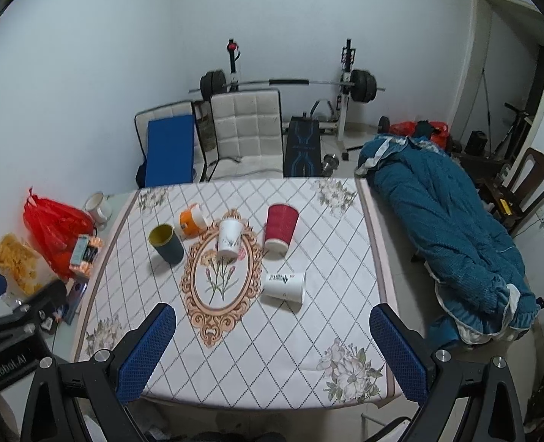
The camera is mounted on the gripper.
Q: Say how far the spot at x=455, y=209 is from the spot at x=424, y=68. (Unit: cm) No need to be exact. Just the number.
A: 168
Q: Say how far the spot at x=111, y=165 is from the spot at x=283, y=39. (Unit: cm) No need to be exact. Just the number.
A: 172
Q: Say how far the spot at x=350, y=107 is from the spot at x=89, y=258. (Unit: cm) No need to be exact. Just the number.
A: 251
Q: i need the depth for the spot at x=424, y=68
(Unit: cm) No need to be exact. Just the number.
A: 165
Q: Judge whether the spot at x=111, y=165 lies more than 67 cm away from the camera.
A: Yes
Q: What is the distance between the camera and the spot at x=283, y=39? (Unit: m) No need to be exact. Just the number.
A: 1.61
